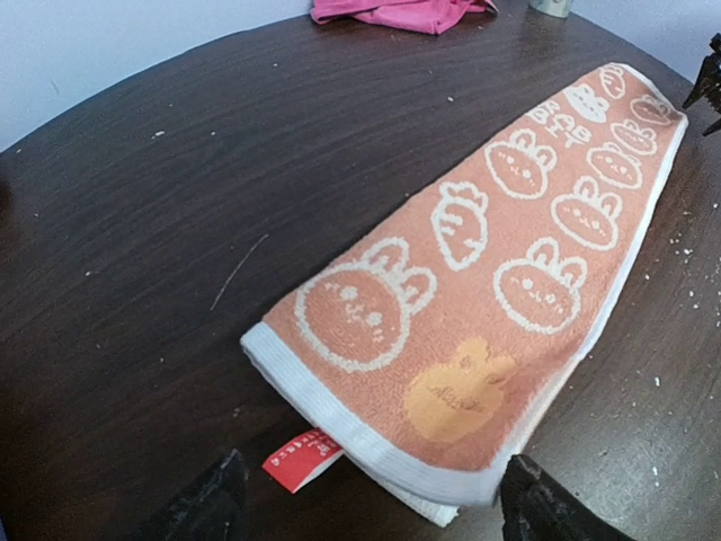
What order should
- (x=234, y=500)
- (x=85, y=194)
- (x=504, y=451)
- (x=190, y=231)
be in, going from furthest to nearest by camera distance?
(x=85, y=194) > (x=190, y=231) > (x=504, y=451) > (x=234, y=500)

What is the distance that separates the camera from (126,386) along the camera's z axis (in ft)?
0.526

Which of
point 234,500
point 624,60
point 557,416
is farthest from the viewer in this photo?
point 624,60

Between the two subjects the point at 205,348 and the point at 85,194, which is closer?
the point at 205,348

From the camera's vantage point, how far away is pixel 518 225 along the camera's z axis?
211mm

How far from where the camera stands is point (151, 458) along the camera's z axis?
14.3cm

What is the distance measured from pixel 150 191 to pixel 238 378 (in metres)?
0.159

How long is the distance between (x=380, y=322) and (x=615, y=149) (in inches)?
10.28

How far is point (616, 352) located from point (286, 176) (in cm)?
22.8

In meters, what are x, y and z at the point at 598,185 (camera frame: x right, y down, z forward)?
(0.167, -0.070, 0.236)

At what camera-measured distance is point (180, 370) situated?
0.167 meters

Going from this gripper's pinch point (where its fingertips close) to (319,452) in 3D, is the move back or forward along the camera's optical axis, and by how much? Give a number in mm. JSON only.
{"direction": "forward", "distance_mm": 37}

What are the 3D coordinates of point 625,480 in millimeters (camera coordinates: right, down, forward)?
(125, 97, 138)

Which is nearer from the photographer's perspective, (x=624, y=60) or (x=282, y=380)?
(x=282, y=380)

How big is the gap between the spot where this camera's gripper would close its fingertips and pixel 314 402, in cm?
6.0

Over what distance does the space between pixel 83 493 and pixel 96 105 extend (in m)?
0.387

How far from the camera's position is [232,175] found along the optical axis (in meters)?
0.241

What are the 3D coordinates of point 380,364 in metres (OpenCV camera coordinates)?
(0.004, 0.036, 0.162)

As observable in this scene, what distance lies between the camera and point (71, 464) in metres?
0.135

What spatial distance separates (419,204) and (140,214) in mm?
184

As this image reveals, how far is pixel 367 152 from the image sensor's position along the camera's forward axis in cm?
25.3

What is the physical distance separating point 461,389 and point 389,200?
12.3cm

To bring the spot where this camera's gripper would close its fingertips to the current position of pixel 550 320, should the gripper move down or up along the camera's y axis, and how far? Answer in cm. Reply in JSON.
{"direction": "up", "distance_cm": 3.3}

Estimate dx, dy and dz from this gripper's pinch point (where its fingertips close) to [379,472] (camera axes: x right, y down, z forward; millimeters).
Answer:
(2, 20, 40)

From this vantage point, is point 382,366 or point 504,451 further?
point 382,366

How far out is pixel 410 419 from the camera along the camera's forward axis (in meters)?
0.149

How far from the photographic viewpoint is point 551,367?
0.161 m
